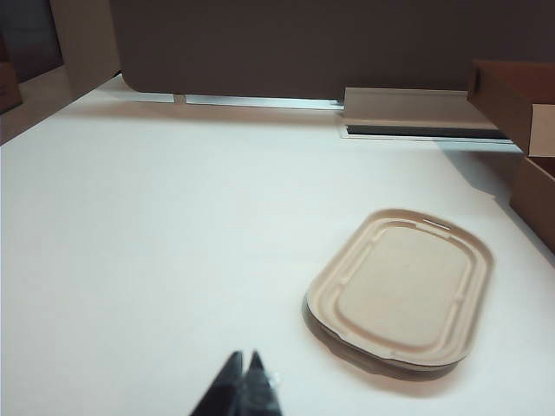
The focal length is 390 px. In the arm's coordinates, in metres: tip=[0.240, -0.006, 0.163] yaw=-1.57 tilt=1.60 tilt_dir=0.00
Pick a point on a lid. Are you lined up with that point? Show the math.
Lid: pixel (401, 294)
Going straight down, the gripper lands: below the image
Offset right in the image: about 0.105 m
Offset up in the image: about 0.192 m
Image right, in the arm's axes = (cos(yaw), sin(yaw)) = (cos(-1.57), sin(-1.57)) = (0.001, -1.000)
Image up, in the arm's axes = (-sin(yaw), cos(yaw)) = (1.000, 0.001)
Move = offset right * image right + offset up * image up = 0.105 * (0.001, -1.000) + 0.192 * (1.000, 0.001) = (0.192, -0.105) m
New position = tip + move = (0.240, -0.006) + (0.192, -0.105) = (0.432, -0.111) m
Distance to move = sqrt(0.192^2 + (-0.105)^2) = 0.219 m
Lined up (within 0.02 m)? 0.219 >= 0.02, so no
